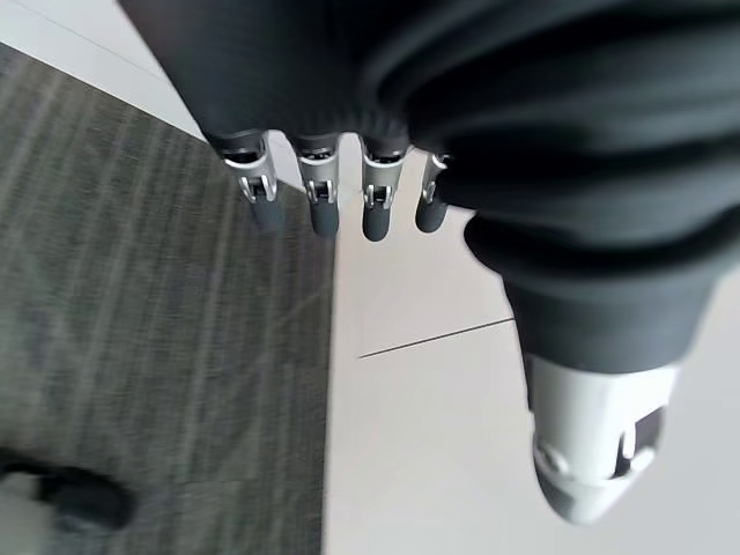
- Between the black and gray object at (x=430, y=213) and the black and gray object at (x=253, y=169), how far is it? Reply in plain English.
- It comes to 6.7 centimetres.
